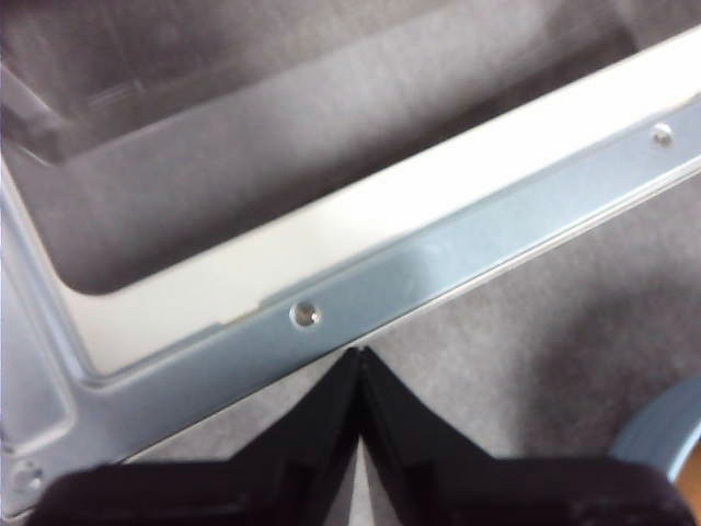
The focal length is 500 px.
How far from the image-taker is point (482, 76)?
0.653 ft

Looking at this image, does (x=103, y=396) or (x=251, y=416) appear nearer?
(x=103, y=396)

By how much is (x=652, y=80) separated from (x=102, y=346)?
0.592 ft

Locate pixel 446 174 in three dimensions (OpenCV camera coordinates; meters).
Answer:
(0.026, -0.027, 0.149)

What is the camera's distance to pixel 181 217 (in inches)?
7.04

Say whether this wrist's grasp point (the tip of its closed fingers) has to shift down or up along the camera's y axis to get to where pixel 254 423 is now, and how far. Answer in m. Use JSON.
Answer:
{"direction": "down", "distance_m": 0.027}

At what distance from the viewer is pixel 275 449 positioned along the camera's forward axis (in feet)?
0.268

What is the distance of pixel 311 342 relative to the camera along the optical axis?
0.132 m

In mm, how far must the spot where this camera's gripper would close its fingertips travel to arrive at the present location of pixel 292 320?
25

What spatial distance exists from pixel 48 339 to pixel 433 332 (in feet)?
0.407

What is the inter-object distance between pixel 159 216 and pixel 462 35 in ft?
0.447

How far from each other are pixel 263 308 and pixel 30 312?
0.055m

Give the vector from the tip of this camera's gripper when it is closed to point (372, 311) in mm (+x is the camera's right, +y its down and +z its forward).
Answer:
(3, -16, 14)

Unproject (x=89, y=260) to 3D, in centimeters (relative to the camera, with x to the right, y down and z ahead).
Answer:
(-9.3, -0.1, 17.4)

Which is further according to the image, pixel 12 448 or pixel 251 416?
pixel 251 416

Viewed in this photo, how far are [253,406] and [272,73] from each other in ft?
0.402

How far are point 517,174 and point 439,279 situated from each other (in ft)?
0.135

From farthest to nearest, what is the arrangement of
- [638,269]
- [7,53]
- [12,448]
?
[638,269]
[7,53]
[12,448]

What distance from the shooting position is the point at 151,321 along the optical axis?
0.127 m

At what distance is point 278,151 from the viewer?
0.186 m

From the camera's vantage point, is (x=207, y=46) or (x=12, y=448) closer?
(x=12, y=448)

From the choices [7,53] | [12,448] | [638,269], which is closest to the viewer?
[12,448]

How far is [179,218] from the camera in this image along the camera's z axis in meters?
0.179

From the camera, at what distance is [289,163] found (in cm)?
18.6

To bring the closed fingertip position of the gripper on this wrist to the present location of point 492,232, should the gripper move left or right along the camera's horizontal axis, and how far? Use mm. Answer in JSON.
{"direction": "right", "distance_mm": 39}

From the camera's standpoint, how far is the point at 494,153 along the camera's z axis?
0.152 m

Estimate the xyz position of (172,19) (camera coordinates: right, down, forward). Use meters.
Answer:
(-0.068, -0.090, 0.184)
